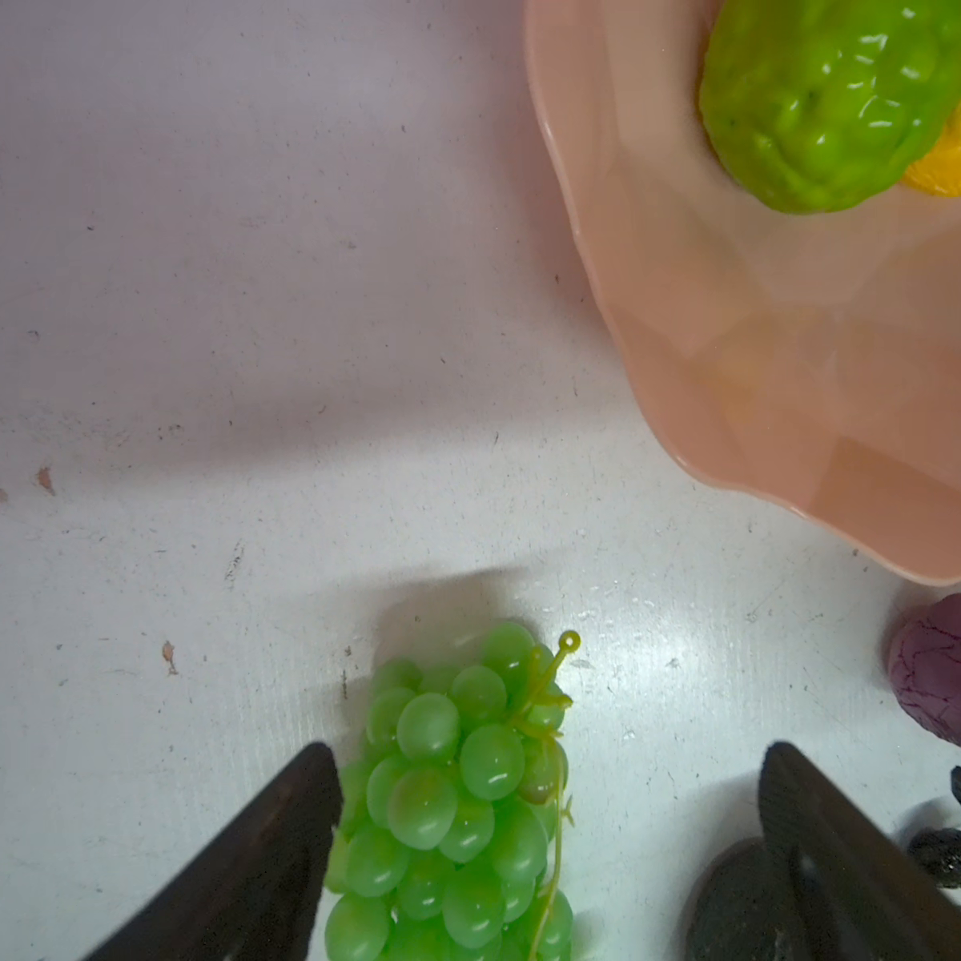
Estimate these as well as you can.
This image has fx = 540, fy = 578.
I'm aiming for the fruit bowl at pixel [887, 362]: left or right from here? The answer is right.
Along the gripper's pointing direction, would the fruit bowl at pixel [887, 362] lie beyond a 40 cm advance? No
